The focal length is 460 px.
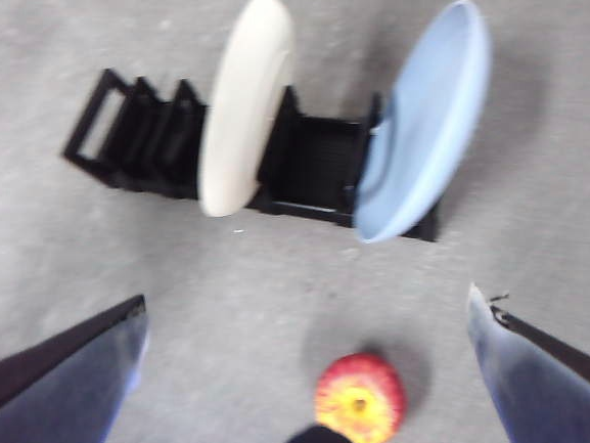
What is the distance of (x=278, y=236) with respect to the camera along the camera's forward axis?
481mm

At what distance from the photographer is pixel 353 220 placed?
1.458 ft

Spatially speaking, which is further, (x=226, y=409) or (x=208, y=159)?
(x=226, y=409)

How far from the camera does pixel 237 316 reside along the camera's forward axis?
0.461m

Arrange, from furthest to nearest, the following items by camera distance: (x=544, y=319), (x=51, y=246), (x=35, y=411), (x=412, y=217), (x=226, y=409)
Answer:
(x=51, y=246), (x=226, y=409), (x=544, y=319), (x=412, y=217), (x=35, y=411)

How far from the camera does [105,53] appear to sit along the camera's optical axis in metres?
0.677

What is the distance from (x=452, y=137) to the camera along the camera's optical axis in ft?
0.917

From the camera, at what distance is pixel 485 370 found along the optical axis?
0.121 m

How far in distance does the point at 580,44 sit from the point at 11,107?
2.437ft

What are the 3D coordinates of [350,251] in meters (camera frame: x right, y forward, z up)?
(0.054, 0.451, -0.029)

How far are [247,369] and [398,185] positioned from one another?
0.221 m

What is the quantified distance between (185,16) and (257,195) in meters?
0.346

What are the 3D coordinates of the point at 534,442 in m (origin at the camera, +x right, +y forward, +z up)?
(0.053, 0.100, -0.049)

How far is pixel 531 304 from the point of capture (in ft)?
1.256

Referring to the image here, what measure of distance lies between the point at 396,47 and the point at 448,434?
403 mm

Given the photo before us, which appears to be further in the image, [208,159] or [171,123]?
[171,123]

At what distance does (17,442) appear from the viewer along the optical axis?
0.081 m

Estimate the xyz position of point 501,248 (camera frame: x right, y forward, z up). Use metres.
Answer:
(0.185, 0.407, -0.024)

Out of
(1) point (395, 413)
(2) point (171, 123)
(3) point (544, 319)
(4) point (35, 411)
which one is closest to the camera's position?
(4) point (35, 411)

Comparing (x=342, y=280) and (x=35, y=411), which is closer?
(x=35, y=411)

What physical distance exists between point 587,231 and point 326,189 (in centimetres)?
23.8

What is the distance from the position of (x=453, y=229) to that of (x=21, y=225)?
20.54 inches

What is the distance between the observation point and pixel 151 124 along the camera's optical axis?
1.764 feet
